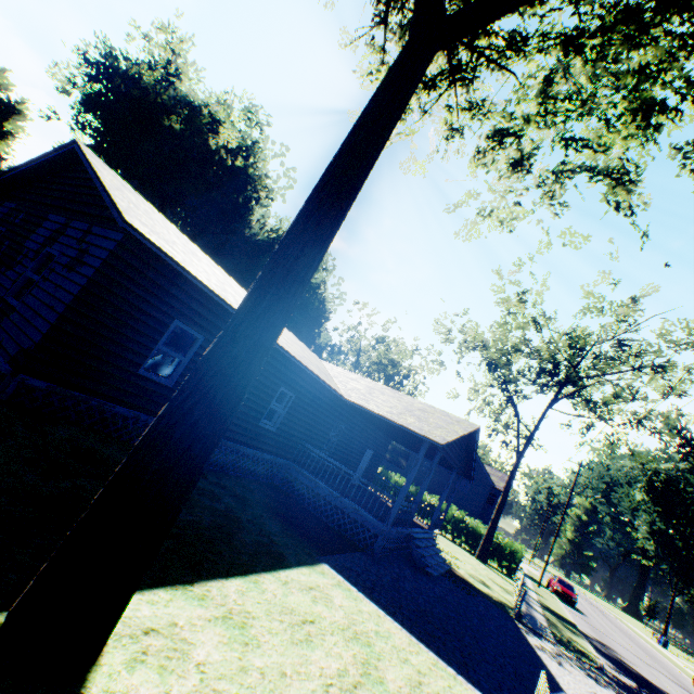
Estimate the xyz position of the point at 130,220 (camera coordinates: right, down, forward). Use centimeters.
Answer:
(-403, -235, 646)

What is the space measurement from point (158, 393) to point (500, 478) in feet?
143

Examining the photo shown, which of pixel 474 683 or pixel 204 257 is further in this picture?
pixel 204 257

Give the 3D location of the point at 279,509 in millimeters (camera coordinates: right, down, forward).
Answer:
(-2243, 5365, 11484)

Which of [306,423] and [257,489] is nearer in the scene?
[257,489]

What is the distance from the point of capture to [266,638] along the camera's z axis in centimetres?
503

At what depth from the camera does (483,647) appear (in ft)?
30.5

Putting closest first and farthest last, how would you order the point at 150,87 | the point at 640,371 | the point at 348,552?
the point at 348,552 < the point at 640,371 < the point at 150,87

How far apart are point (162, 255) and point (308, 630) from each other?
7.35m

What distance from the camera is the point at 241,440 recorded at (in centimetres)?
1213

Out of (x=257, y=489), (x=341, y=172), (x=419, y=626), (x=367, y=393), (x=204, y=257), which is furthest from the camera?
(x=367, y=393)

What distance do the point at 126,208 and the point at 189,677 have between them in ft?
25.7

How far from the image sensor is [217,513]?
840 centimetres

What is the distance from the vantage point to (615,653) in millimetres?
19672

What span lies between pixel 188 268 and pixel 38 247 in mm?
5024

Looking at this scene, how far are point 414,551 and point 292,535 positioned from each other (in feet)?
22.5

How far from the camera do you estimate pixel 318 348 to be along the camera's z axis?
55.9m

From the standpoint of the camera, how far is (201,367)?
12.5 ft

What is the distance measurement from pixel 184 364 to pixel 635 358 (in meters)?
29.1

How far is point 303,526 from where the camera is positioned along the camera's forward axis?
36.3 ft

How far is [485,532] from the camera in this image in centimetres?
2736

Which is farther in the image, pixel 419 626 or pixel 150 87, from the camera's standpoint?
pixel 150 87

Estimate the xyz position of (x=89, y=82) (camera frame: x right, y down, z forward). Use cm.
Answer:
(-2412, -2473, 3250)
